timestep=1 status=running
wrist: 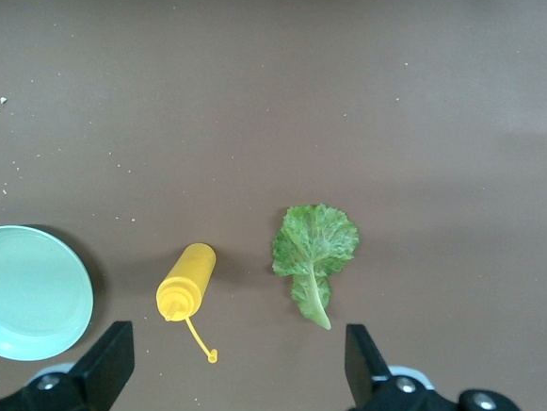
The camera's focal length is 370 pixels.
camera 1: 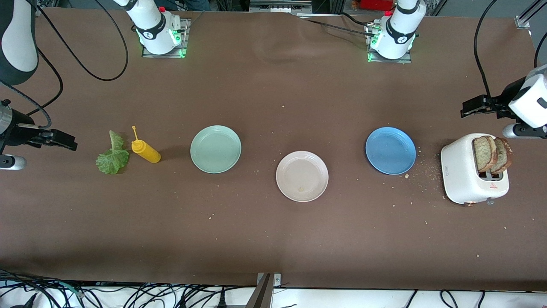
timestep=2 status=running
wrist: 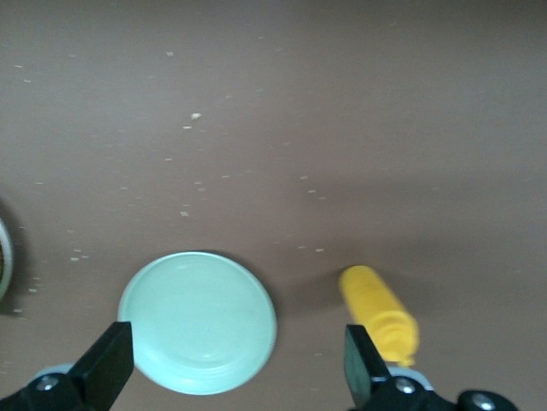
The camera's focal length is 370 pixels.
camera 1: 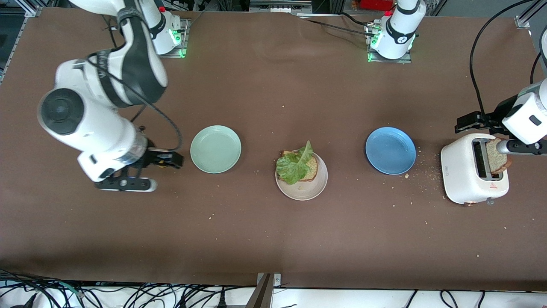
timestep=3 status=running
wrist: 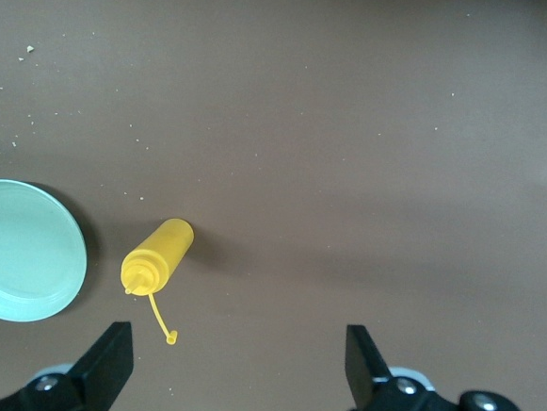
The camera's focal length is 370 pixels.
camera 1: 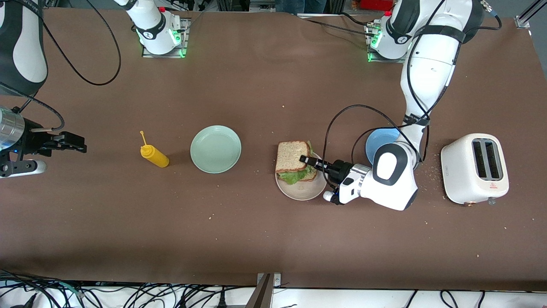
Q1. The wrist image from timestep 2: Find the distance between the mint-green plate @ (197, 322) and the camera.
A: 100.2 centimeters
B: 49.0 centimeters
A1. B

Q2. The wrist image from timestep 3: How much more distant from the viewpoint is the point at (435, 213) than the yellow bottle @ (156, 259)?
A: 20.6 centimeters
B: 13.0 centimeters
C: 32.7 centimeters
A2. B

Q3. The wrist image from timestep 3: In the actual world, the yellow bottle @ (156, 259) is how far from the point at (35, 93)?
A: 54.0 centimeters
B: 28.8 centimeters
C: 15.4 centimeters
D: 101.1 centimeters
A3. B

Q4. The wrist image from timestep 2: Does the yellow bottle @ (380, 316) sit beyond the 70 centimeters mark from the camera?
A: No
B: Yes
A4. A

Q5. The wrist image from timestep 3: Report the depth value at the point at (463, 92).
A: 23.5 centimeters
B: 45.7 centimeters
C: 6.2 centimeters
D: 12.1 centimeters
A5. B

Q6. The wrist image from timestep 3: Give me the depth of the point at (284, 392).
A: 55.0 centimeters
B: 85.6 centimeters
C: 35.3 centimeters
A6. A

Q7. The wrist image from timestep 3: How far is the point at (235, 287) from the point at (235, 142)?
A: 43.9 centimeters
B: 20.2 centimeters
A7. B

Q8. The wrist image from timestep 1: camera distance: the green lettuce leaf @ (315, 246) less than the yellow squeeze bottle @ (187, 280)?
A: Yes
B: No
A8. B

